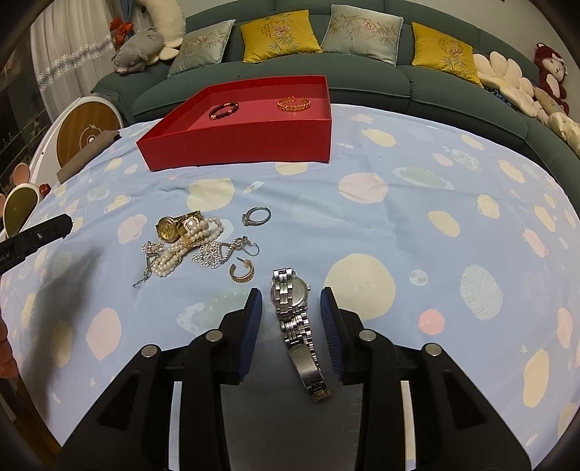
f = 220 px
- lens-to-surface at (281, 256) distance: 15.8 cm
- the surface at (318, 379) camera distance: 10.1 cm
- the surface at (215, 79) depth: 78.3 cm
- farther one between the surface at (470, 138) and the surface at (110, 213): the surface at (470, 138)
- distance camera to the surface at (375, 325): 12.0 cm
